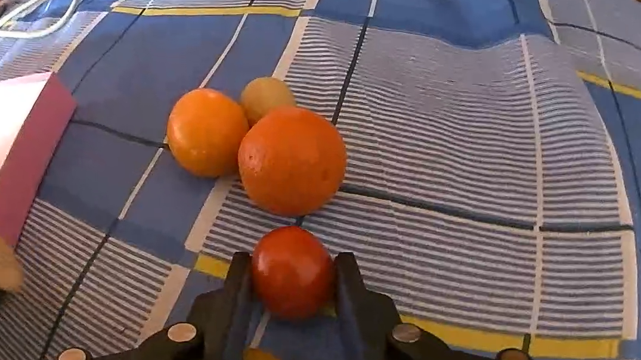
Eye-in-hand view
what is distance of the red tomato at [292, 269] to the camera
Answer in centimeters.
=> 10.5
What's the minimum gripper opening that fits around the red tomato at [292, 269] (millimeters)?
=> 25
